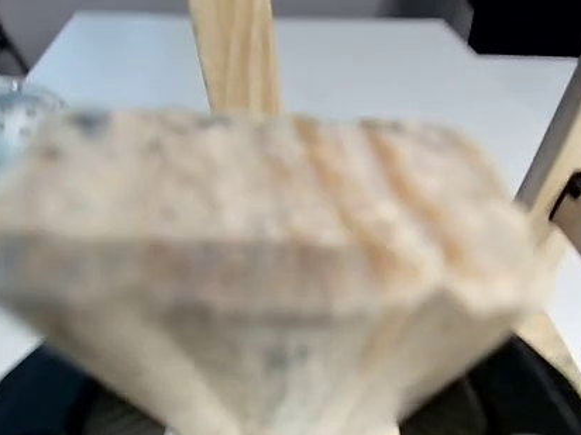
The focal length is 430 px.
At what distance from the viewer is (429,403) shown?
0.071 meters

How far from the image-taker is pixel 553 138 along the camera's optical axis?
189 millimetres

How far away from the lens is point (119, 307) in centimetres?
4.5

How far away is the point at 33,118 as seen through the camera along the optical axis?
244 mm

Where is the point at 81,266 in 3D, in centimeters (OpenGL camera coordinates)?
(-2.1, -0.5, -4.3)

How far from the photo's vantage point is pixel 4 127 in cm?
24.0

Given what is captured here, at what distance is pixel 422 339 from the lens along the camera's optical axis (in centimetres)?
5.5

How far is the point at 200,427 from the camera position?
0.068 m

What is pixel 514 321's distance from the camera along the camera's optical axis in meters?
0.057

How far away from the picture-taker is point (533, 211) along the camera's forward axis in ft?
0.669
